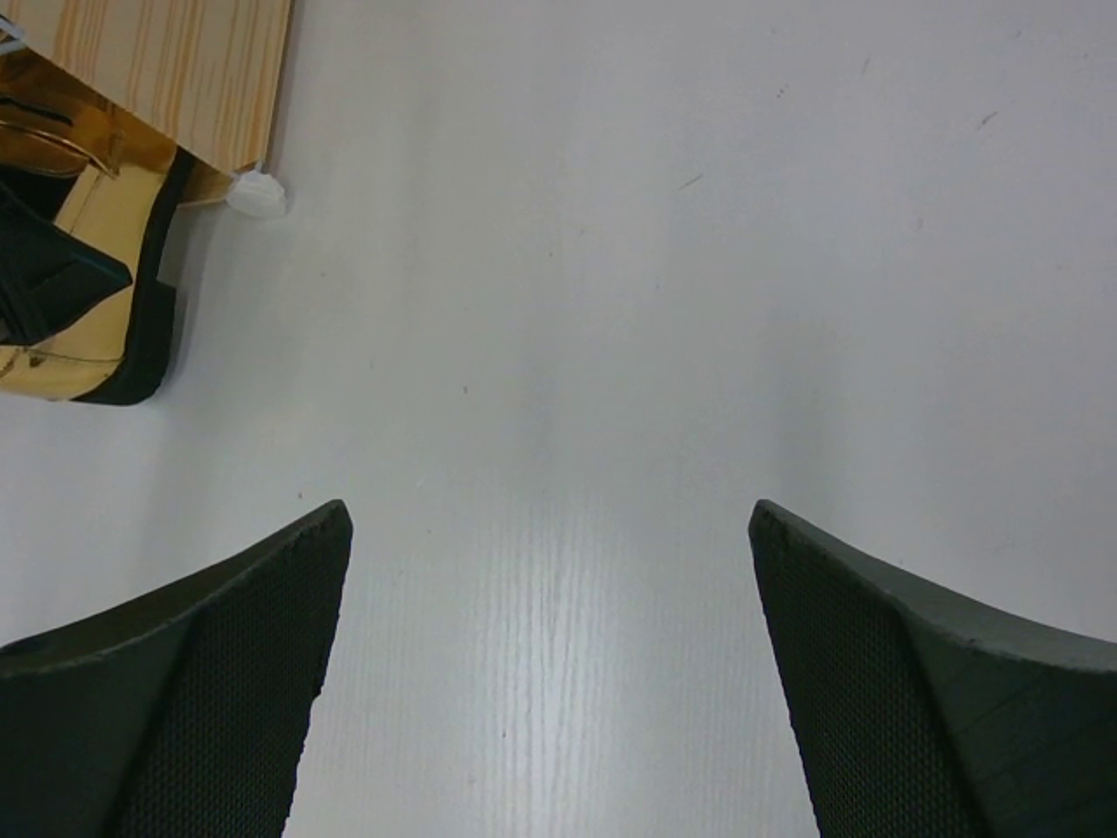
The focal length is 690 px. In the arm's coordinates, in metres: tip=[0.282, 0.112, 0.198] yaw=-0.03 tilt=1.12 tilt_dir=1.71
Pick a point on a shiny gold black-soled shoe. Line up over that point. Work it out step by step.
Shiny gold black-soled shoe: pixel (91, 182)
Spot straight below the gripper: (684, 549)
Gap right in the picture ≈ -0.316 m
Gap up in the picture ≈ 0.213 m
Picture right, in the arm's axes = (cos(yaw), sin(yaw)) = (cos(-0.03), sin(-0.03)) = (1.000, -0.030)
Picture up, in the arm's axes = (-sin(yaw), cos(yaw)) = (0.030, 1.000)
Move = gap right × picture right + gap up × picture up = -0.316 × (1.000, -0.030) + 0.213 × (0.030, 1.000) = (-0.310, 0.222) m
Goal = tip + move = (0.282, 0.112) + (-0.310, 0.222) = (-0.028, 0.334) m
Length of the move = √((-0.310)² + 0.222²) = 0.381 m
Lined up before moving (within 0.02 m)? 0.381 ≥ 0.02, so no
